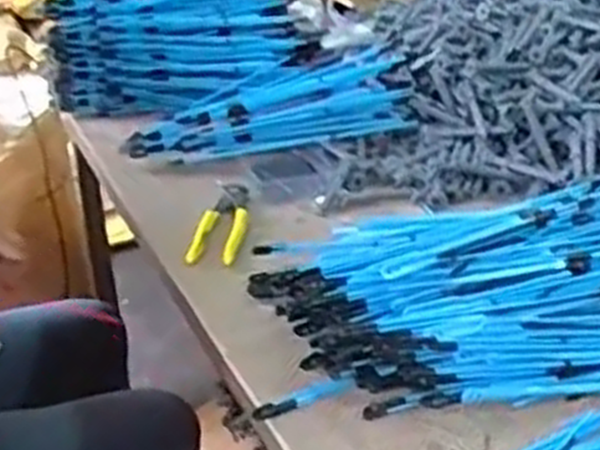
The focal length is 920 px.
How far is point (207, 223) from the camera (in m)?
0.966
